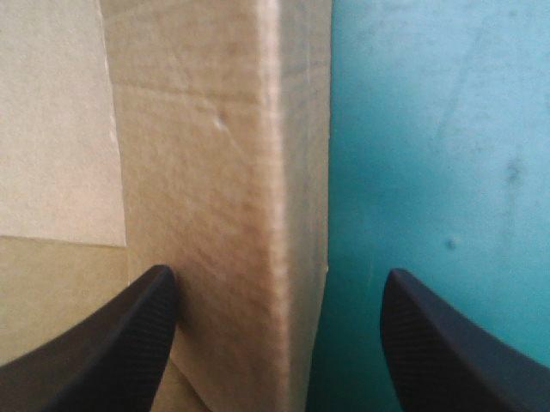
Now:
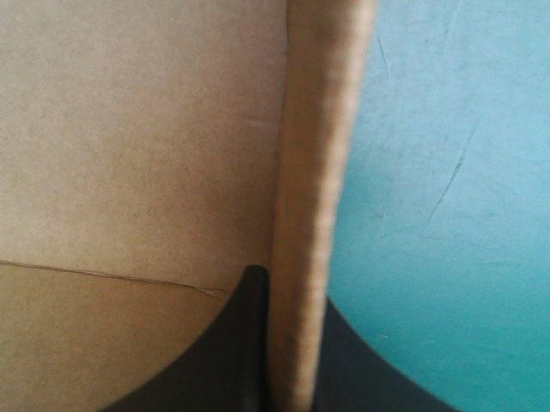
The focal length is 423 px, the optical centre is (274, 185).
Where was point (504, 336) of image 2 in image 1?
out of view
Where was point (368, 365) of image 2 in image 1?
on the gripper
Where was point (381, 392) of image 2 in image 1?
on the gripper
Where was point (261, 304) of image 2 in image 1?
on the gripper
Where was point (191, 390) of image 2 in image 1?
on the gripper
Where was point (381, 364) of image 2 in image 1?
on the gripper
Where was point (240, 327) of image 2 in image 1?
on the gripper
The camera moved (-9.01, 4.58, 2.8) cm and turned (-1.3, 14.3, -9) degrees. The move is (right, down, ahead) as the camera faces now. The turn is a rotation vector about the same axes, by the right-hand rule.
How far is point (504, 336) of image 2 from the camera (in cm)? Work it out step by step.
In image 1: out of view, so can't triangulate
Estimated depth ≈ 18.8 cm
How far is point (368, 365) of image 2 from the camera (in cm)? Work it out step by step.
In image 1: it moves with the camera, so can't triangulate
Estimated depth ≈ 7.3 cm
